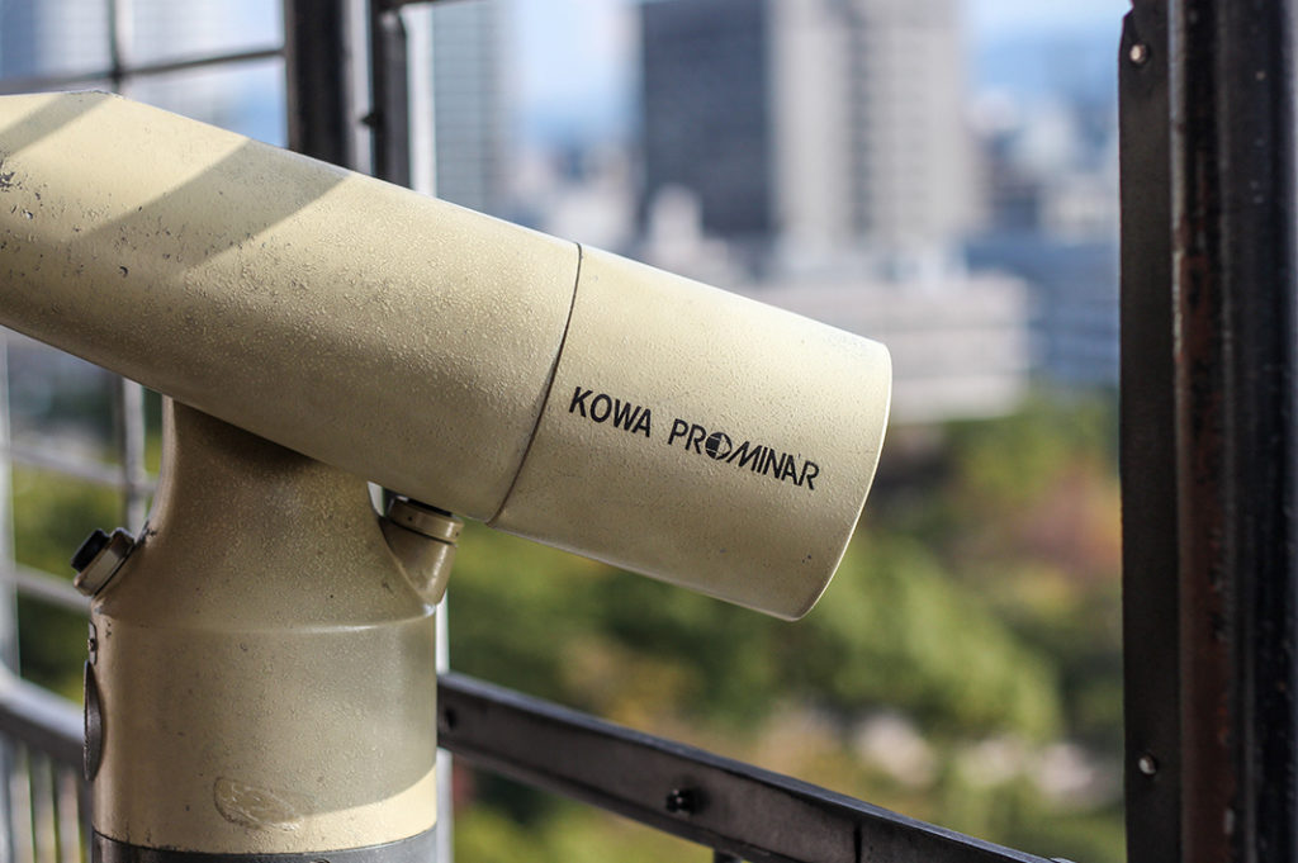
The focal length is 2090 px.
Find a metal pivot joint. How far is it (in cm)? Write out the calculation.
Location: (266, 663)
Opposite edges: (255, 858), (274, 445)
Span in pixels = √((274 − 255)² + (858 − 445)²) = 413 px
Physical span ≈ 17.0 cm
Depth = focal length × physical span ÷ span in pixels = 2090 × 17.0 ÷ 413 = 86.0 cm
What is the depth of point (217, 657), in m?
0.849
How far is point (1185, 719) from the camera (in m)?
0.829
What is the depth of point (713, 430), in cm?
84.4
